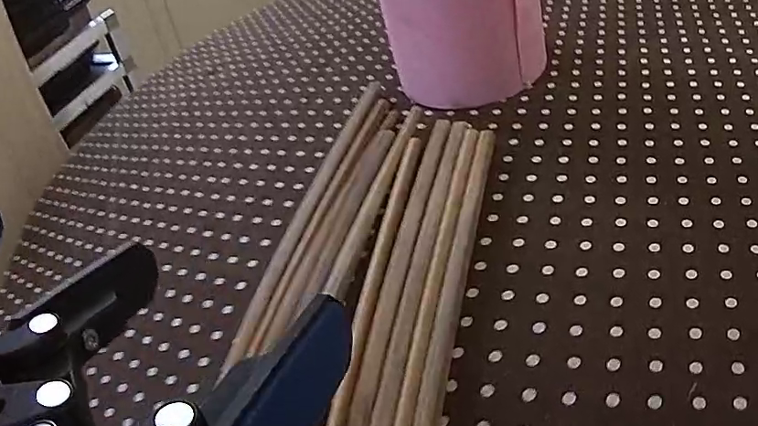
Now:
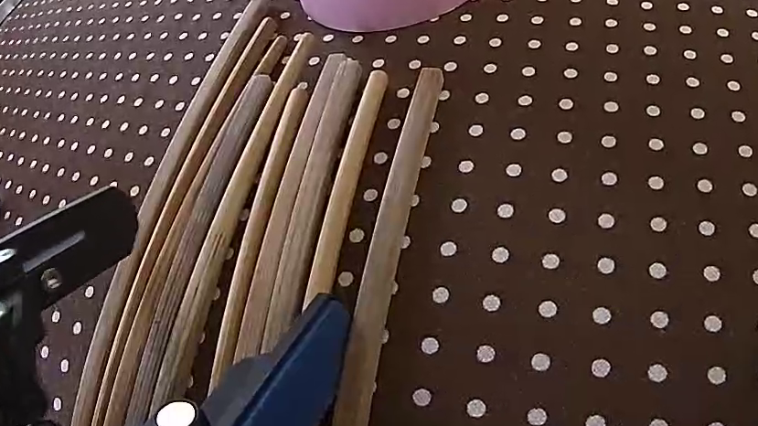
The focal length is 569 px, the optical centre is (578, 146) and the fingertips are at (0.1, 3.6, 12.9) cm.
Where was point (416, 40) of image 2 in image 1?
[492, 113]
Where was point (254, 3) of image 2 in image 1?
[369, 90]
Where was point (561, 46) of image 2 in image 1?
[592, 121]
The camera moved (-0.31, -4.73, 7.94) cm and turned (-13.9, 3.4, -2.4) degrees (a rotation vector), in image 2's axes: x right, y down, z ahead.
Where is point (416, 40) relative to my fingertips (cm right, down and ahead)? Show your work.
Same point in image 1: (492, 113)
Lens distortion: small
With the camera's turn undone = (492, 113) rotated by (13.9, -3.4, 2.4) degrees = (457, -36)
Parallax in y = -36 - 40 = -76 px
Pixels from centre = -36 - 146 = -182 px
Depth = (focal length × move down - pixels from centre × move ahead) / parallax = (569 × (-4.73) - (-182) × 7.94) / (-76) = (-2691.37 - (-1445.08)) / (-76) = -1246.29 / (-76) = 16.4 cm
Right of the camera ≈ -4.8 cm
Down from the camera ≈ -3.2 cm
Offset = (right, down, depth) - fingertips = (-4.8, -3.2, 16.4) - (0.1, 3.6, 12.9) = (-4.9, -6.8, 3.5) cm
Between the fingers? no
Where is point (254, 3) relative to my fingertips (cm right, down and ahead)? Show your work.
Same point in image 1: (369, 90)
Lens distortion: too large to triangulate
Estimated depth ≈ 17.6 cm
Right of the camera ≈ -11.7 cm
Down from the camera ≈ -5.2 cm
Offset = (right, down, depth) - fingertips = (-11.7, -5.2, 17.6) - (0.1, 3.6, 12.9) = (-11.8, -8.8, 4.7) cm
Between the fingers? no
